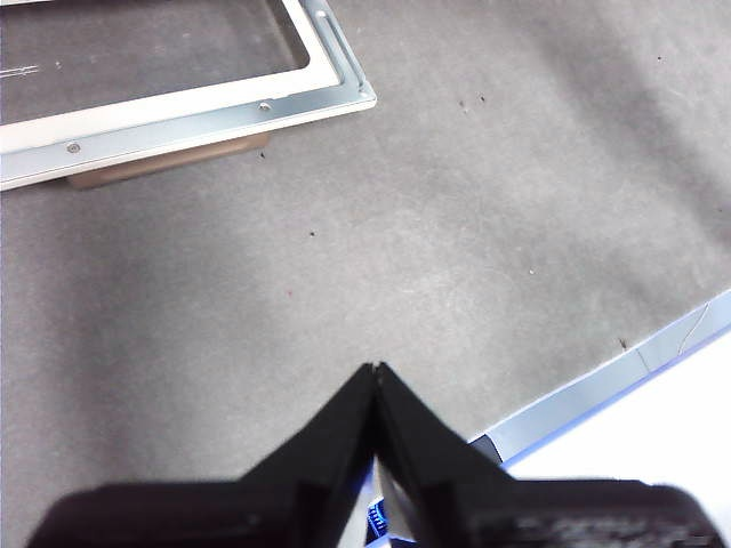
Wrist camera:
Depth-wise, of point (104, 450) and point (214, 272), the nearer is point (104, 450).
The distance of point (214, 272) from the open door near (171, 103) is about 11.3 cm.
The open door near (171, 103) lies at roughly 33.8 cm from the camera.
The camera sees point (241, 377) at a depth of 33.6 cm.
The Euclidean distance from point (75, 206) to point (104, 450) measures 15.7 cm.
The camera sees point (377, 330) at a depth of 37.3 cm.
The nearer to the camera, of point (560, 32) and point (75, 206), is point (75, 206).
